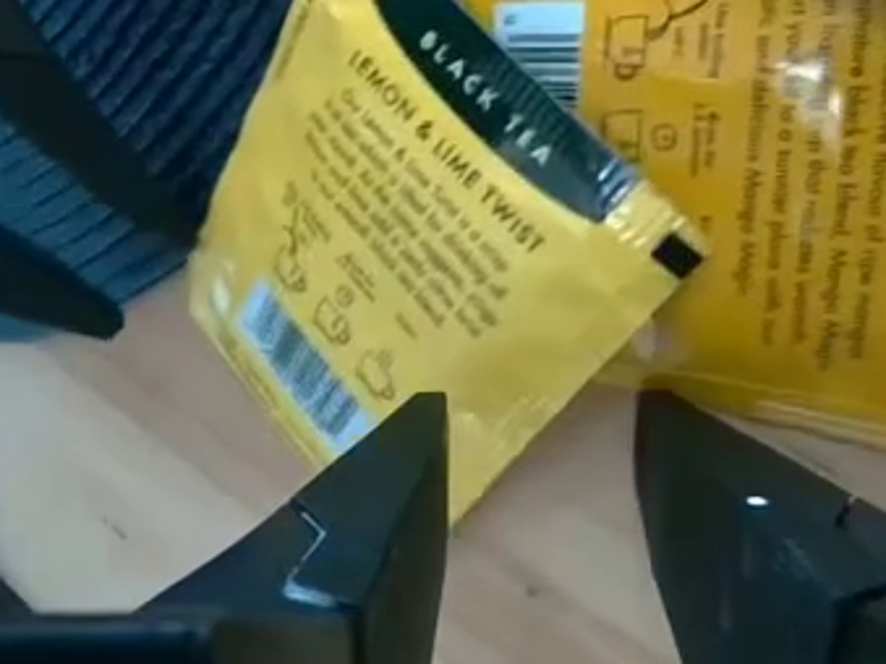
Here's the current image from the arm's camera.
**Question:** Please give the horizontal and the vertical move that line up the jaws with the mango sachet at (879,168).
**Answer:** Right 2.8 cm / up 3.8 cm.

